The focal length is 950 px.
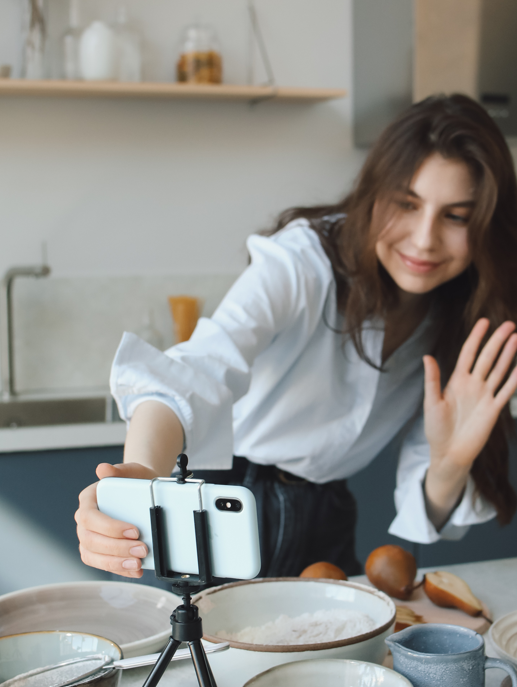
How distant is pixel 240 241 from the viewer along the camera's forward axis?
9.24 feet

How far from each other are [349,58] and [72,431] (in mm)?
1447

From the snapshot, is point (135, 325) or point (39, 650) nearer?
point (39, 650)

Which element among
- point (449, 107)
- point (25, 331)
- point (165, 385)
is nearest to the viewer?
point (165, 385)

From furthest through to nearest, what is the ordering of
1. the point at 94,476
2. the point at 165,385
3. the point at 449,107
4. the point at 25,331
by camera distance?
the point at 25,331, the point at 94,476, the point at 449,107, the point at 165,385

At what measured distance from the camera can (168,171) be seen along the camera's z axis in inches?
108

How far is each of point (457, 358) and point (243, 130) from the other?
1458 millimetres

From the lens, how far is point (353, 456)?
5.25ft

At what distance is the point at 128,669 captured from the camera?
3.20 feet

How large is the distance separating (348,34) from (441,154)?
5.34ft

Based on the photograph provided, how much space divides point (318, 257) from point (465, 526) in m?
0.49

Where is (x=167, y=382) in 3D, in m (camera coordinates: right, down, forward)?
(-0.11, 0.05, 1.11)

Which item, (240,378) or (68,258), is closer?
(240,378)

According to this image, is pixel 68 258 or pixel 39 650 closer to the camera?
pixel 39 650

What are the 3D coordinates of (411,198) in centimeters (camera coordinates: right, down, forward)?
(22, -21, 137)

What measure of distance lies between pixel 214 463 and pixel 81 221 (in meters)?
1.64

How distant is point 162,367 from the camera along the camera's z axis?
1.12 m

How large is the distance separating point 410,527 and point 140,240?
60.0 inches

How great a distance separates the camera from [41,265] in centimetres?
266

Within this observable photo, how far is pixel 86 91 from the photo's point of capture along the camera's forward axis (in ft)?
7.99

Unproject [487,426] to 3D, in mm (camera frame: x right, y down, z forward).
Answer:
(324, 117, 1324)

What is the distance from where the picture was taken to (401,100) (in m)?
2.56

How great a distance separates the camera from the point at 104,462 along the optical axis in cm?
213
